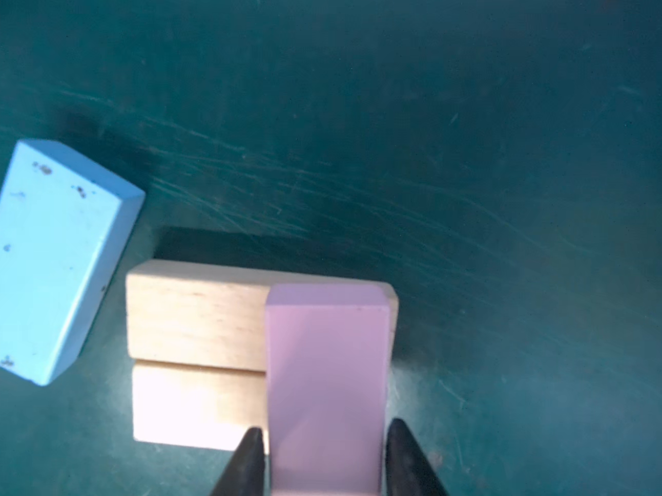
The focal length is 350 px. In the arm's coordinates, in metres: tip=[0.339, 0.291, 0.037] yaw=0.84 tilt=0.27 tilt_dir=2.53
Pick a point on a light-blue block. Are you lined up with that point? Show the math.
Light-blue block: pixel (44, 262)
Going straight down, the gripper lands at: (310, 444)
Error right in the image ~ -0.074 m
Error up in the image ~ 0.045 m
Image right, in the arm's axes = (cos(yaw), sin(yaw)) = (cos(0.84), sin(0.84)) = (0.667, 0.745)
Image up, in the arm's axes = (-sin(yaw), cos(yaw)) = (-0.745, 0.667)
Move = error right * image right + error up * image up = -0.074 * (0.667, 0.745) + 0.045 * (-0.745, 0.667) = (-0.083, -0.025) m
New position = tip + move = (0.339, 0.291) + (-0.083, -0.025) = (0.256, 0.266) m
Length of the move = sqrt((-0.083)**2 + (-0.025)**2) = 0.087 m
Lined up (within 0.02 m)? 0.087 >= 0.02, so no
